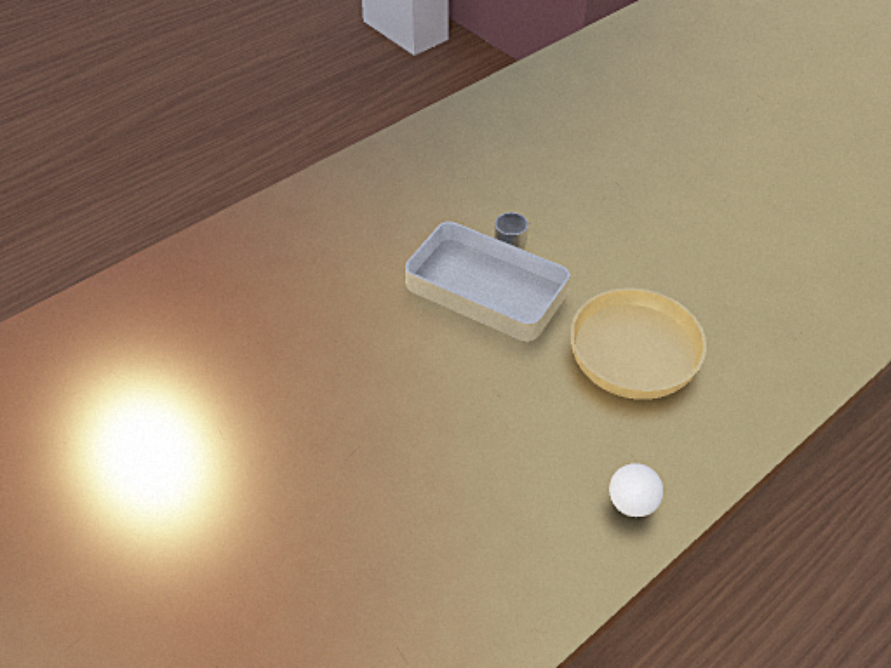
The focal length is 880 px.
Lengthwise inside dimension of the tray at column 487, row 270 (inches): 5.7 inches
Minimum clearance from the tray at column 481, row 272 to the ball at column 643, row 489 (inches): 6.6 inches
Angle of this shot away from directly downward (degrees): 40°
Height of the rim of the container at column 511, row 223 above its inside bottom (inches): 1.0 inches
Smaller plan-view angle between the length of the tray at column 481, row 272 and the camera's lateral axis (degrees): 31°
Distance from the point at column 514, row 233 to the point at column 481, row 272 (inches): 2.0 inches
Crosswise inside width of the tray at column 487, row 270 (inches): 3.2 inches
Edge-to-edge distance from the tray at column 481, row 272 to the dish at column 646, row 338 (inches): 0.9 inches
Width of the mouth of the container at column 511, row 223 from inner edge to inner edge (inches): 1.2 inches
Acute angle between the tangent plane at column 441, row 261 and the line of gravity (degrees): 89°
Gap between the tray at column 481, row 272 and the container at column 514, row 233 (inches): 0.4 inches
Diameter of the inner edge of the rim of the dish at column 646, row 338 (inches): 4.7 inches
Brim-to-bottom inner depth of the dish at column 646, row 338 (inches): 0.7 inches
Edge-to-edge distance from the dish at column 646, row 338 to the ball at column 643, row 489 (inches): 3.2 inches
